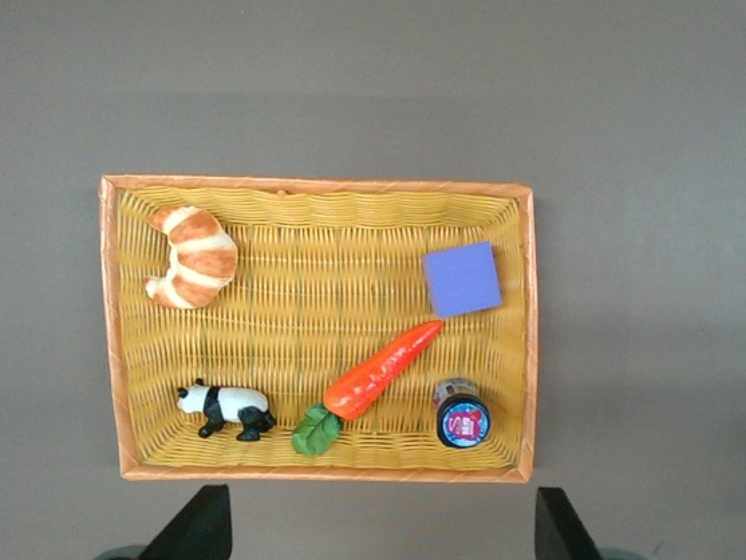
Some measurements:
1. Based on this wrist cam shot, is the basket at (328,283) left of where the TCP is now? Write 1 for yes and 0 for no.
1
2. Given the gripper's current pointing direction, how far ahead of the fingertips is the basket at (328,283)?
About 379 millimetres.
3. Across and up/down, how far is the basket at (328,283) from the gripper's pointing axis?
80 millimetres to the left, 69 millimetres up.
